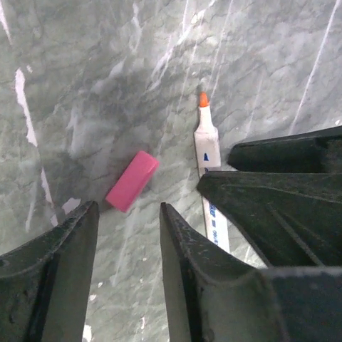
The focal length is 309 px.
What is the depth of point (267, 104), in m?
0.186
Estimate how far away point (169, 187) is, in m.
0.171
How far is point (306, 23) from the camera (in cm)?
17.9
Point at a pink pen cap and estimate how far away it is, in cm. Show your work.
Pixel: (131, 181)
Opposite edges: (114, 207), (150, 154)
Size in the image = √((150 - 114)² + (207 - 154)²) = 64 px
Actual size ≈ 3.1 cm
Depth = focal length · actual size / size in the image = 309 · 3.1 / 64 = 15.0 cm
